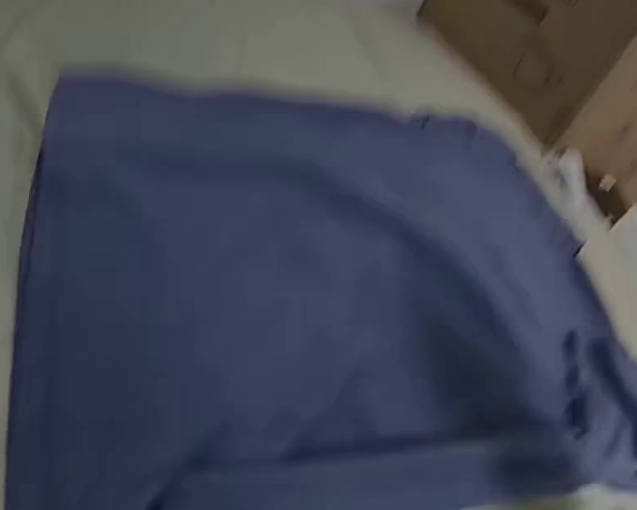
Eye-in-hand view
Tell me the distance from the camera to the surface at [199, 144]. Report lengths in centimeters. 40.8 centimeters.
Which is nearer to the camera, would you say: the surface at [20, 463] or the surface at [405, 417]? The surface at [20, 463].
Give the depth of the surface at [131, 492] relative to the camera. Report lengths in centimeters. 20.5 centimeters.
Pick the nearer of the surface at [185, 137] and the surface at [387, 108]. The surface at [185, 137].
